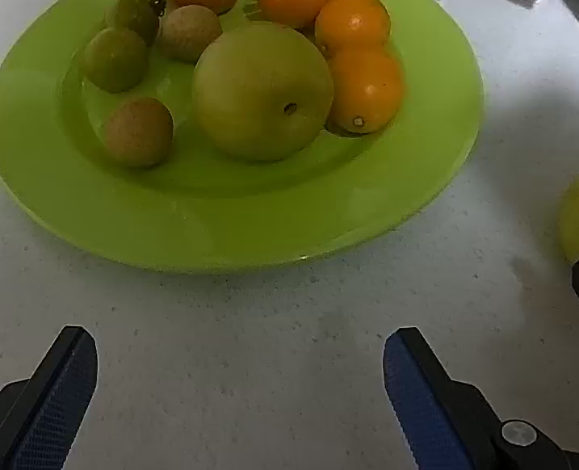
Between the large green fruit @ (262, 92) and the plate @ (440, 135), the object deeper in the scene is the plate.
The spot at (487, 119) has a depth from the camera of 21.3 cm.
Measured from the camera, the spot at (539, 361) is 15.2 cm away.
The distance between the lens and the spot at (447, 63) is 20.6 cm.
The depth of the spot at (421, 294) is 16.6 cm.
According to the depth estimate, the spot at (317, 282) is 16.8 cm from the camera.
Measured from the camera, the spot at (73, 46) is 22.1 cm away.
